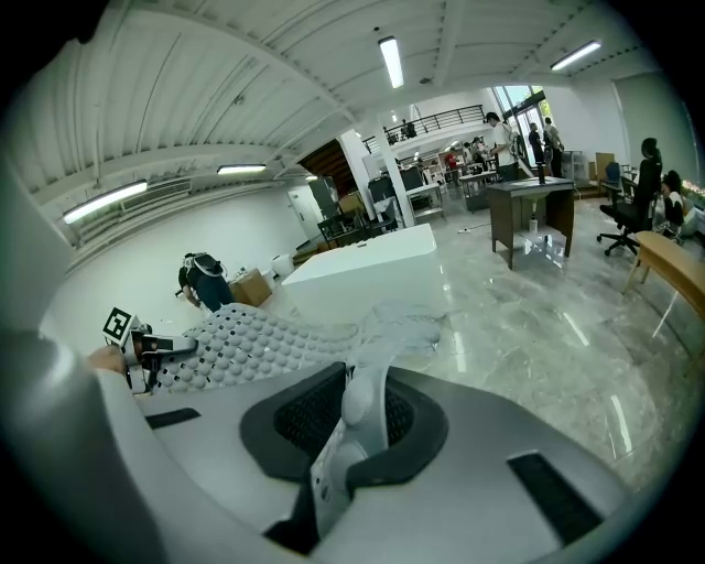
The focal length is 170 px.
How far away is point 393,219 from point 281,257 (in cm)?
299.4

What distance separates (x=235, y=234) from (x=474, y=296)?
4.637 metres

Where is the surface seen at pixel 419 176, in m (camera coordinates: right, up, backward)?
(1.567, 2.318, -3.292)

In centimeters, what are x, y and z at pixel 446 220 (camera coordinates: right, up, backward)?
(203.0, 121.3, -312.1)

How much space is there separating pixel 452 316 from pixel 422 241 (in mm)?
613

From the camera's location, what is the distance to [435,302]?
3.716 ft

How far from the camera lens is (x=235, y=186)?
327.6cm

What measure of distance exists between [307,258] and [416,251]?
13.064 ft

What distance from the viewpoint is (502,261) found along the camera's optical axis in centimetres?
136.1

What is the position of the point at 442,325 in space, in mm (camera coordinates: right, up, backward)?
(676, -348, -1110)

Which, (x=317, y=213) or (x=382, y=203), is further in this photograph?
(x=317, y=213)

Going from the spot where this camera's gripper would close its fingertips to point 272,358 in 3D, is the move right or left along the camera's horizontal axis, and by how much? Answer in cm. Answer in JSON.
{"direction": "left", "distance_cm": 16.0}

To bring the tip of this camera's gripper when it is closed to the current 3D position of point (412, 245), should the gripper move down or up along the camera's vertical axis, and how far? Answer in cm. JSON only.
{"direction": "up", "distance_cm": 30.1}

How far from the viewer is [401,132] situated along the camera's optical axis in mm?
6110

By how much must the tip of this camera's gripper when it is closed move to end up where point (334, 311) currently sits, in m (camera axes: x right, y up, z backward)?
(-0.143, -0.254, -1.420)

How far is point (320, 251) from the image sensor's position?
4.829 meters

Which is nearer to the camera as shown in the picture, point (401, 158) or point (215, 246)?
point (215, 246)

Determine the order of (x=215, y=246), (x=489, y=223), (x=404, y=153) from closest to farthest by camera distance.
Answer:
(x=489, y=223), (x=215, y=246), (x=404, y=153)

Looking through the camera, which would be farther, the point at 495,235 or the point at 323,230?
the point at 323,230

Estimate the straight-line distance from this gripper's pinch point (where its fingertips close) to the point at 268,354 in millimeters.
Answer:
295

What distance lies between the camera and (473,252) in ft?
5.682

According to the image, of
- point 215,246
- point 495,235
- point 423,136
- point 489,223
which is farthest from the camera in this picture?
point 423,136

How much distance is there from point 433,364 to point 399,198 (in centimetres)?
345.3

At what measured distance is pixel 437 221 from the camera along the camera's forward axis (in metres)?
3.266

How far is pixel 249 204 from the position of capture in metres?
3.911

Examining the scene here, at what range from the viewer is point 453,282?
146.1cm

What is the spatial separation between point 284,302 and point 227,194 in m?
2.876
